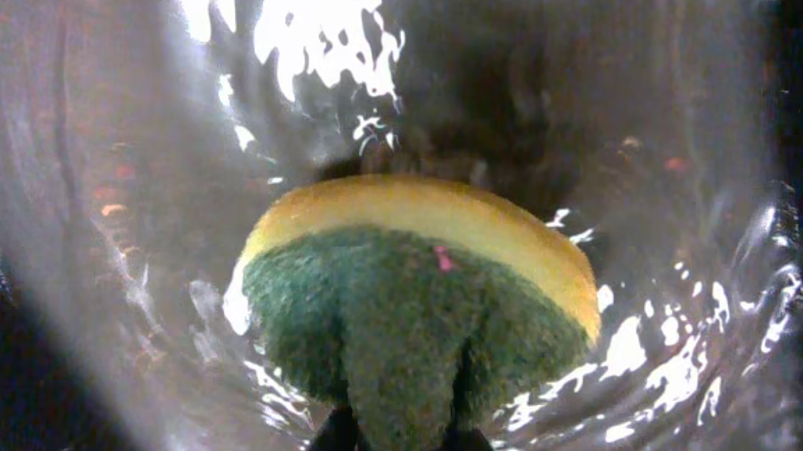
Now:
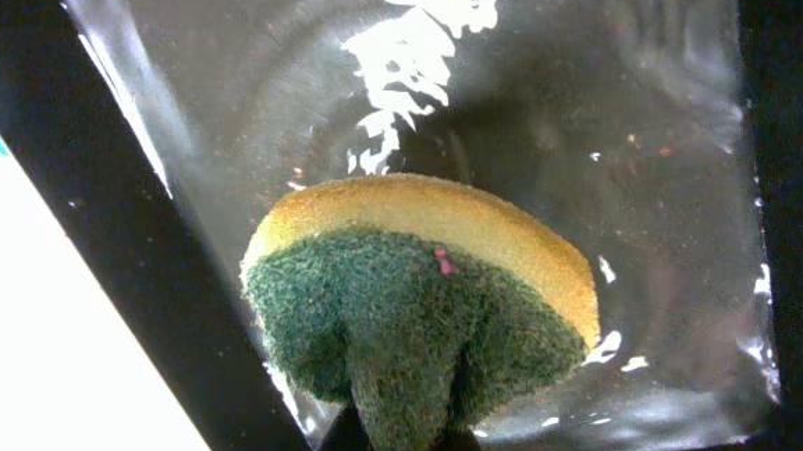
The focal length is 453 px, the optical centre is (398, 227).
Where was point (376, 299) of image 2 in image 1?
moved
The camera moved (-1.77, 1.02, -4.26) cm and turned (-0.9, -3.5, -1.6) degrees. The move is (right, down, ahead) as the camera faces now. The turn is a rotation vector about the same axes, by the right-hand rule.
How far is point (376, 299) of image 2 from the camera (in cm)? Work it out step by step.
Match in image 1: it moved, so can't triangulate
Depth by eye ~ 6.6 cm
